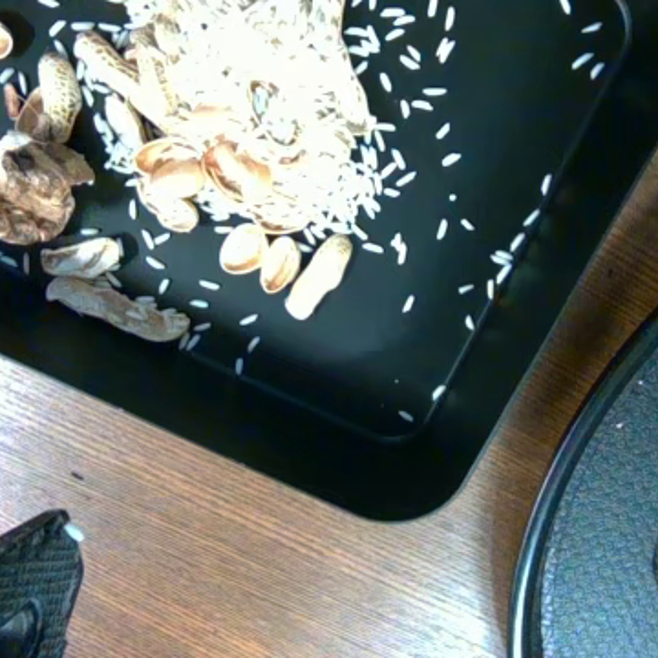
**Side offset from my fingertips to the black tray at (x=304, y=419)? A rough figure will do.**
Left: 24 mm.

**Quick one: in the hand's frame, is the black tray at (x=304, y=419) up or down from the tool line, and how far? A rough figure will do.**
Down: 52 mm.

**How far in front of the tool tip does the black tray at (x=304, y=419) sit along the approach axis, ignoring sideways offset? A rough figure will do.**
Roughly 109 mm.

